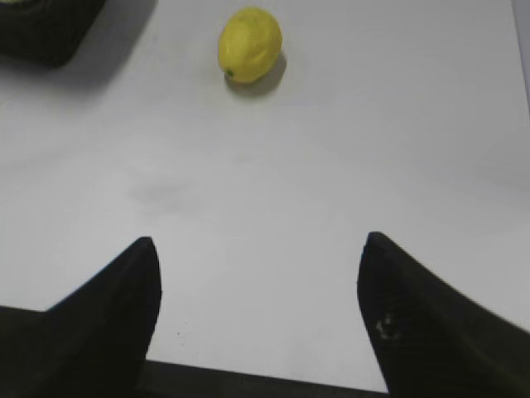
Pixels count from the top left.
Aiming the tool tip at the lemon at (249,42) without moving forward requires 1 cm to the left and 3 cm up.
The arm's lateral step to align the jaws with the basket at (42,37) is 20 cm to the left.
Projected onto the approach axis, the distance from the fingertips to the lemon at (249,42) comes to 31 cm.
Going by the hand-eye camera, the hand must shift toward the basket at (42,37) up.
